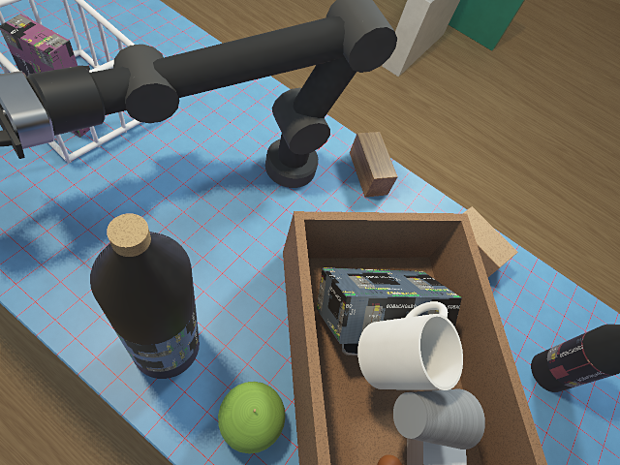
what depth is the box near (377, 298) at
About 55.4cm.
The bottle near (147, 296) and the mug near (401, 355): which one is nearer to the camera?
The bottle.
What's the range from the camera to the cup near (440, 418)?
About 48.2cm.
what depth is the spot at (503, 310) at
About 73.0cm.
